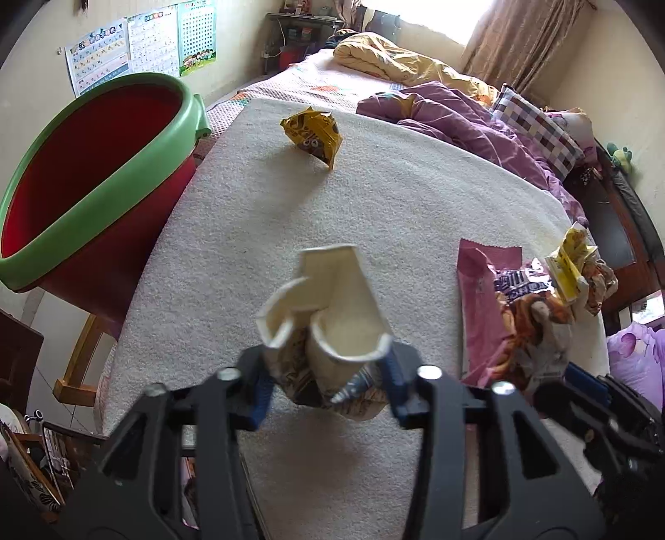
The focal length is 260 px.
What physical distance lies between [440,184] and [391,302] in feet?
0.47

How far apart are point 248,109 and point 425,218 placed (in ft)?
0.72

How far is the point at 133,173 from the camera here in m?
0.10

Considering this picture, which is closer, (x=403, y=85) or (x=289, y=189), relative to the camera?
(x=289, y=189)

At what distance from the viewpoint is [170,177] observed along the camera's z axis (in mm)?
132

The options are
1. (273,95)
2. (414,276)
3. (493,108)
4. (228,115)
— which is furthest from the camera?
(493,108)

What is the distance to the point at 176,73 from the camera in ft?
3.54

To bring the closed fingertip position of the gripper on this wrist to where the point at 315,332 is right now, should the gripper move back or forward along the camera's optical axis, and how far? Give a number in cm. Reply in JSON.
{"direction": "back", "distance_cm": 4.9}

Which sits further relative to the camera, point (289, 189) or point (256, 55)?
point (256, 55)

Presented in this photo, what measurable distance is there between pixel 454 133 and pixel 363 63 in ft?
3.29

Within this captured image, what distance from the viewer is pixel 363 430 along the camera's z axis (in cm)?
11.5

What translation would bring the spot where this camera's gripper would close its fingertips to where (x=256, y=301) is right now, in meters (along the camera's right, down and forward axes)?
(-0.042, -0.012, 0.010)

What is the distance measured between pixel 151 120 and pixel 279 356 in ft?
0.89

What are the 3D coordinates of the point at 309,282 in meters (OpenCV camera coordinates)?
(-0.008, 0.008, 0.090)

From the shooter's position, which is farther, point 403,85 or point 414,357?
point 403,85

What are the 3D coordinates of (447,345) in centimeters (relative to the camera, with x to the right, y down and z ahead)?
(7.6, 5.6, 14.9)

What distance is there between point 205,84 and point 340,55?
3.374ft

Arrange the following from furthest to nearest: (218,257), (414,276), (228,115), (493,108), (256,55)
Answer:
(256,55)
(493,108)
(228,115)
(414,276)
(218,257)

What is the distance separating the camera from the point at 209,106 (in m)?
1.58

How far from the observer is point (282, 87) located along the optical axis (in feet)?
3.08

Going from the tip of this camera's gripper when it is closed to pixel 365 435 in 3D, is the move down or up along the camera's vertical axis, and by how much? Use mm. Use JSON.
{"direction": "down", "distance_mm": 60}

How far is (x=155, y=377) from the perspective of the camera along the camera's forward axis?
105 millimetres

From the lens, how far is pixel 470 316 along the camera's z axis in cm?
15.5

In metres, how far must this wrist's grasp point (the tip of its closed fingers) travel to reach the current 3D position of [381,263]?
0.06

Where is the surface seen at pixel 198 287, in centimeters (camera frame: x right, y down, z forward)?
(-7.8, 1.6, 13.6)

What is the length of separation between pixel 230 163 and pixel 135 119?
5.92 inches

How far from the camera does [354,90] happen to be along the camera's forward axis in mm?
1061
